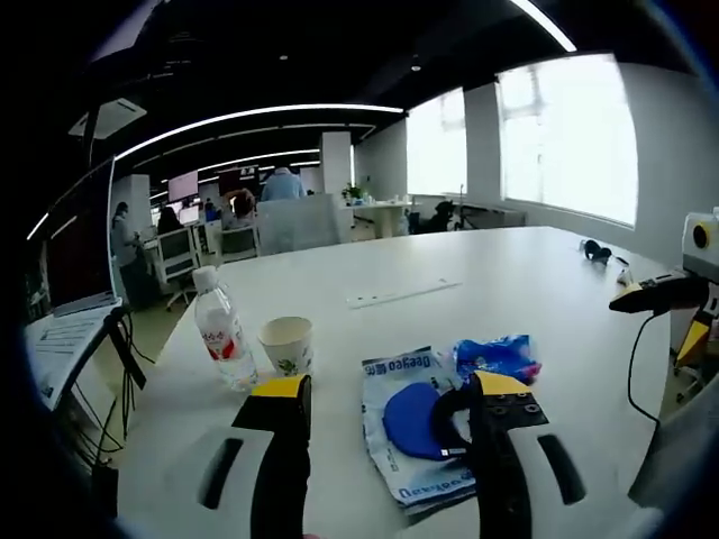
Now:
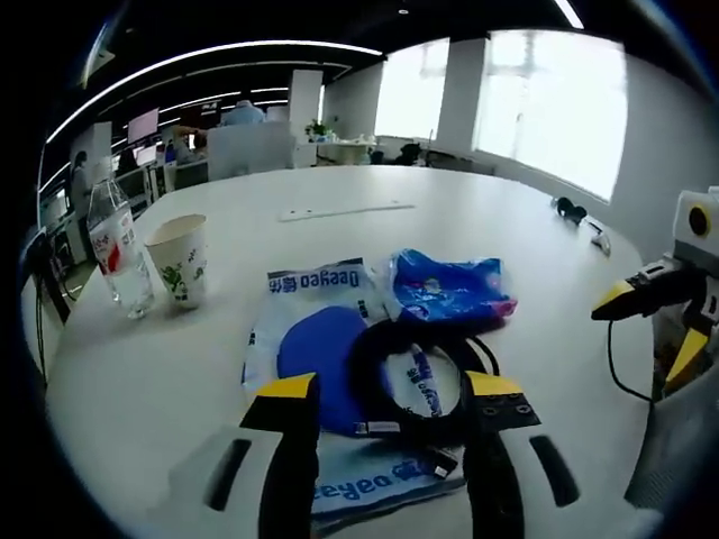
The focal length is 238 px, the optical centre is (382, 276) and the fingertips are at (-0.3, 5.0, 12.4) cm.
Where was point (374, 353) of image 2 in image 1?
[445, 411]
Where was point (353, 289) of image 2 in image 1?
[426, 368]
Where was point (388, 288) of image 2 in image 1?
[453, 369]
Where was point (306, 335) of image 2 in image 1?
[400, 404]
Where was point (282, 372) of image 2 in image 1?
[388, 428]
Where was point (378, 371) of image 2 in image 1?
[449, 422]
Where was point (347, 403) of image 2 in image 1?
[433, 442]
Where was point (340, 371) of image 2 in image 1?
[427, 424]
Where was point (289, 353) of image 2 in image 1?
[391, 416]
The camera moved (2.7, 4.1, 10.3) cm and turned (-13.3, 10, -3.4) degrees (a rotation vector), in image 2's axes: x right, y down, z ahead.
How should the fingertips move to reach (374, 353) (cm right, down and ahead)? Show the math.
Match in image 1: (445, 411)
Lens distortion: too large to triangulate
Estimated depth ≈ 16.3 cm
Right of the camera = (x - centre x) · depth / focal length = (374 - 382) · 16.3 / 238 = -0.5 cm
Down from the camera = (y - centre y) · depth / focal length = (353 - 276) · 16.3 / 238 = 5.3 cm
Offset = (right, down, depth) - fingertips = (-0.5, 5.3, 16.3) - (-0.3, 5.0, 12.4) = (-0.2, 0.3, 3.9) cm
Would the fingertips close on that exact spot? no
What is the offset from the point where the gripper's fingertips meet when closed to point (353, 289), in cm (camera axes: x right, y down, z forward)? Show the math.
Match in image 1: (426, 368)
Lens distortion: too large to triangulate
Estimated depth ≈ 22.7 cm
Right of the camera = (x - centre x) · depth / focal length = (353 - 382) · 22.7 / 238 = -2.8 cm
Down from the camera = (y - centre y) · depth / focal length = (289 - 276) · 22.7 / 238 = 1.2 cm
Offset = (right, down, depth) - fingertips = (-2.8, 1.2, 22.7) - (-0.3, 5.0, 12.4) = (-2.5, -3.8, 10.3) cm
Would the fingertips close on that exact spot? no
